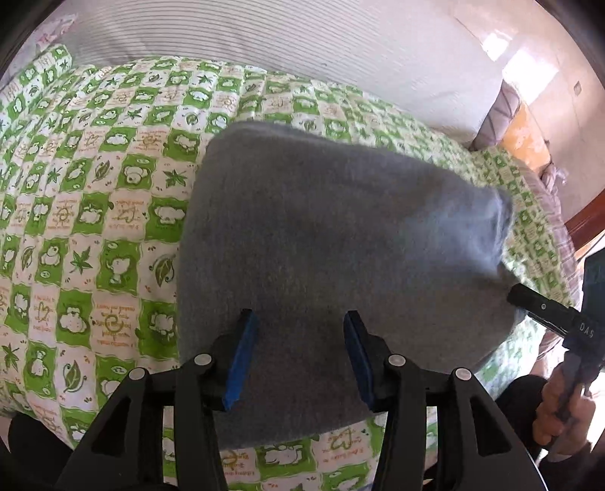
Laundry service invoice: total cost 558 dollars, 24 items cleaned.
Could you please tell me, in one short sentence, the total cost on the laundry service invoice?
The total cost is 558 dollars.
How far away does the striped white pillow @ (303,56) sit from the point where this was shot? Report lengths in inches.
13.5
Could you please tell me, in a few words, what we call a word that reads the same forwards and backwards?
A palindrome
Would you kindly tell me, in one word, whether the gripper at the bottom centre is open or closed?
Open
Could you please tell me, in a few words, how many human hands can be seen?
Just one hand
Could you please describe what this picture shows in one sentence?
A grey piece of fabric lies on green-and-white patterned bedding, with black gripper jaws in front of it and a hand holding another black device at the right.
